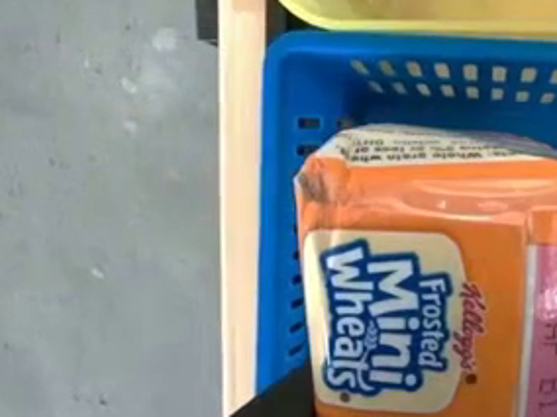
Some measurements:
[request] From the camera's point of view, how much farther is point column 546, row 87 than point column 473, row 386? Answer in cm. Reply in plain English.
[reply] The camera's distance to point column 546, row 87 is greater than its distance to point column 473, row 386 by 8.1 cm.
[request] how far is point column 546, row 87 from point column 473, row 386 in real life
Answer in cm. Reply in plain English.
[reply] The real-world distance between point column 473, row 386 and point column 546, row 87 is approximately 10.7 cm.
[request] What's the depth to point column 395, row 157? Answer in cm. Reply in plain English.
[reply] Point column 395, row 157 has a depth from the camera of 8.0 cm.
[request] Let me know the depth of point column 383, row 8. Answer in cm. Reply in plain English.
[reply] The z-distance from the camera to point column 383, row 8 is 19.7 cm.
